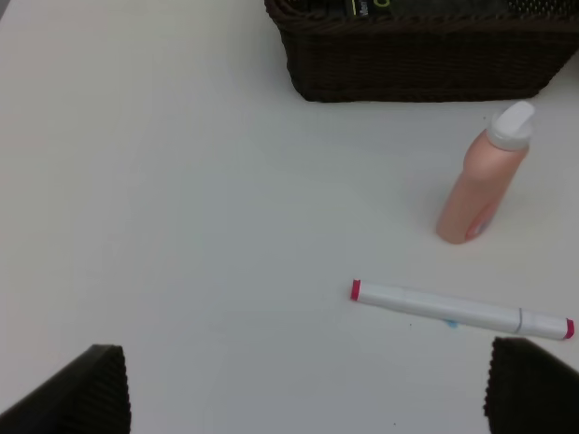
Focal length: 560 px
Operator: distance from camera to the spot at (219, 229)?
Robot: 446 mm
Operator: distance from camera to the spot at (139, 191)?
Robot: 464 mm
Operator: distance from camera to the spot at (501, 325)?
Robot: 406 mm
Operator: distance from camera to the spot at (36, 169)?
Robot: 472 mm
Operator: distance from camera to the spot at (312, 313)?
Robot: 409 mm
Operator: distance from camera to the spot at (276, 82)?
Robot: 548 mm
